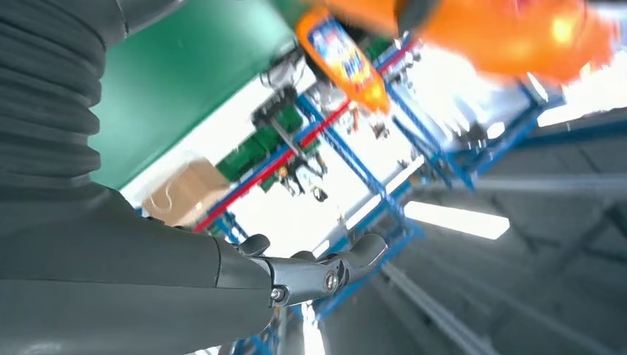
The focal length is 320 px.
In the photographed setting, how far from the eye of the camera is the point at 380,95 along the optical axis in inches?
27.15

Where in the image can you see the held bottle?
(343, 59)

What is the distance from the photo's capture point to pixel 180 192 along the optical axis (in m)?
1.030
